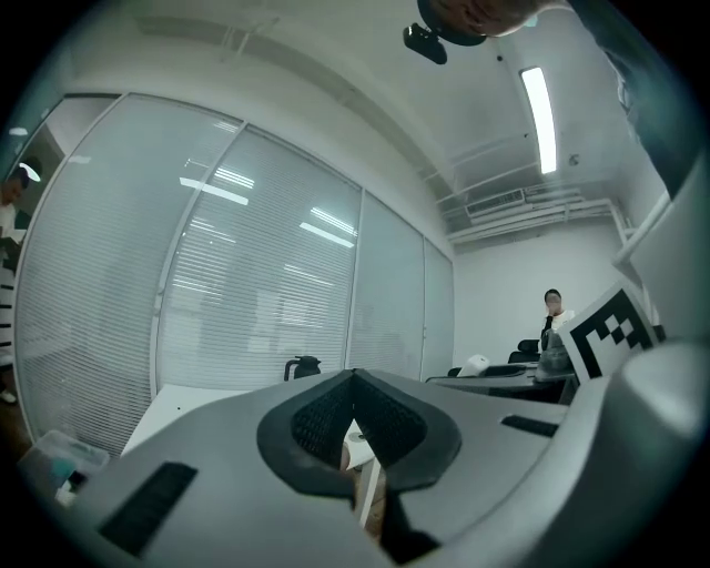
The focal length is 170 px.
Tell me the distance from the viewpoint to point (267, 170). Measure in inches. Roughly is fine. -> 36 inches
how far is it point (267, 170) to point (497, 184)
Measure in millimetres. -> 3358 millimetres
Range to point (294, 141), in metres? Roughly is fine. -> 1.02 metres
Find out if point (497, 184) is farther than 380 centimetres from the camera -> No
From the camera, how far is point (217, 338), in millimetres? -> 658 millimetres
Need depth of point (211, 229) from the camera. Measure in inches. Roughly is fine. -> 27 inches
